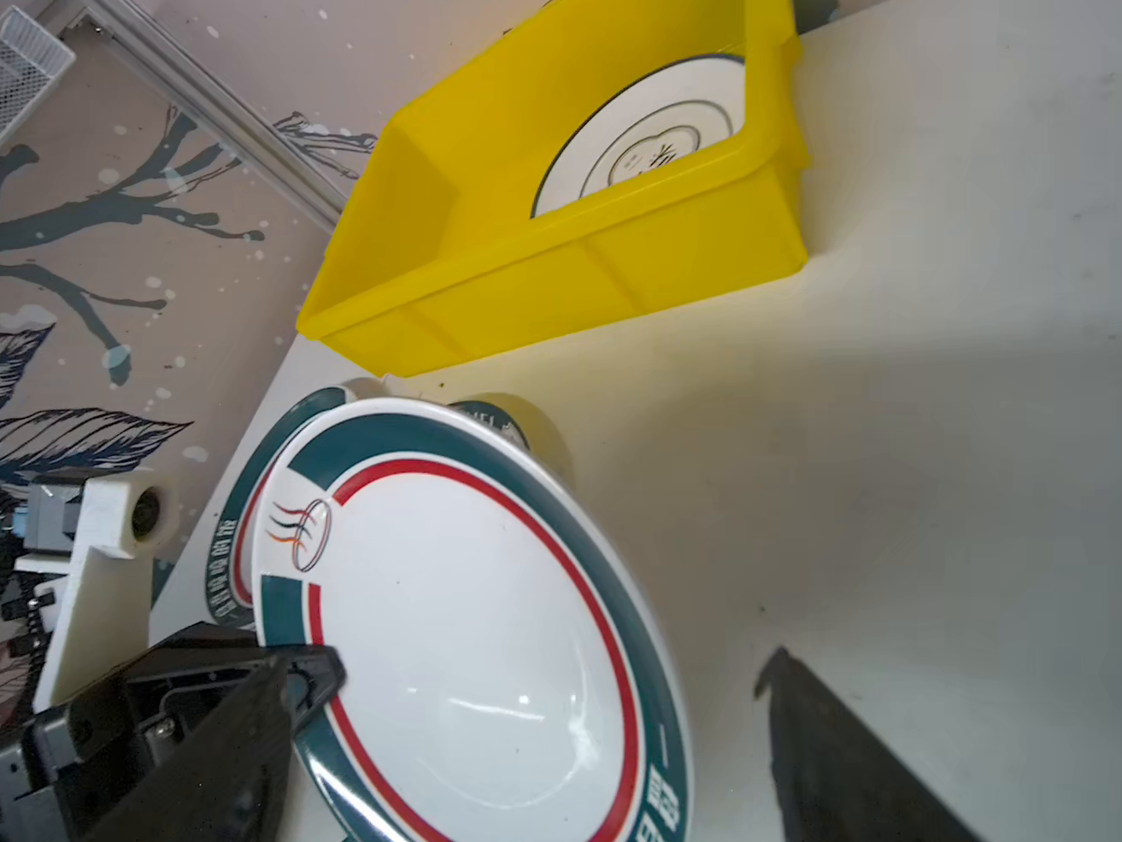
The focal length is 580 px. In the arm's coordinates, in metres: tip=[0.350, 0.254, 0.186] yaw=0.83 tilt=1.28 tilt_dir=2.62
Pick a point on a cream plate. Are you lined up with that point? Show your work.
Cream plate: at (496, 745)
Spot straight below the gripper: (828, 804)
Gap right in the picture ≈ -0.083 m
Gap up in the picture ≈ 0.015 m
Picture right, in the arm's axes = (cos(yaw), sin(yaw)) = (cos(0.83), sin(0.83)) = (0.675, 0.738)
Picture up, in the arm's axes = (-sin(yaw), cos(yaw)) = (-0.738, 0.675)
Move = gap right × picture right + gap up × picture up = -0.083 × (0.675, 0.738) + 0.015 × (-0.738, 0.675) = (-0.067, -0.051) m
Goal = tip + move = (0.350, 0.254) + (-0.067, -0.051) = (0.283, 0.203) m
Distance to move = √((-0.067)² + (-0.051)²) = 0.084 m
Lined up (within 0.02 m)? 0.084 ≥ 0.02, so no
